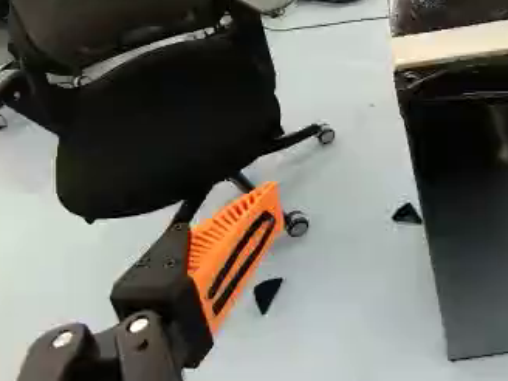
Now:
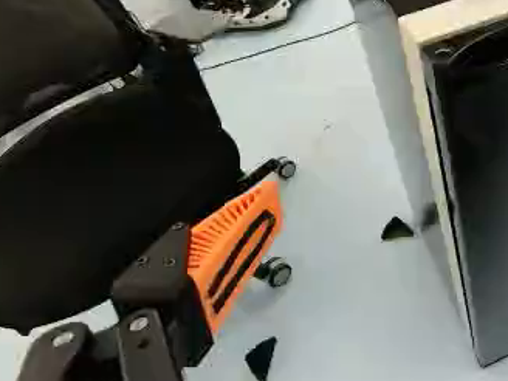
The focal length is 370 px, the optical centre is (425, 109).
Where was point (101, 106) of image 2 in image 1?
[186, 51]
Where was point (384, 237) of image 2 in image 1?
[395, 219]
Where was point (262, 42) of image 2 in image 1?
[335, 14]
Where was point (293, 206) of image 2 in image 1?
[325, 170]
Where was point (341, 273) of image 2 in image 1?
[350, 240]
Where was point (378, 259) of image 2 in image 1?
[384, 237]
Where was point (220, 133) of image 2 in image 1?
[270, 97]
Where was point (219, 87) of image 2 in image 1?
[289, 49]
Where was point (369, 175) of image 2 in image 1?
[397, 159]
